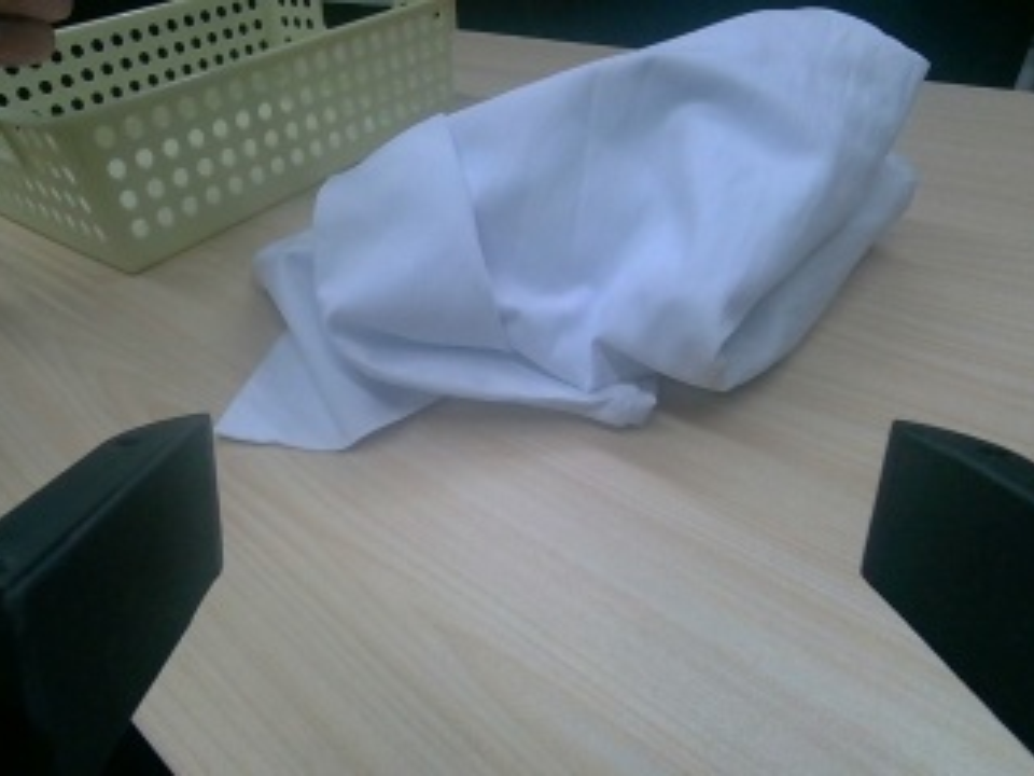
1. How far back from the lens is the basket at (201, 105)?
35.4 cm
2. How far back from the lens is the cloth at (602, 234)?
24.6 cm
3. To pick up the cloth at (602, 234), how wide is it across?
12.4 cm
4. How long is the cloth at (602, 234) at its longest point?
25.2 cm
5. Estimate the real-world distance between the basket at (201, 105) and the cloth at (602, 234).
23.0 cm
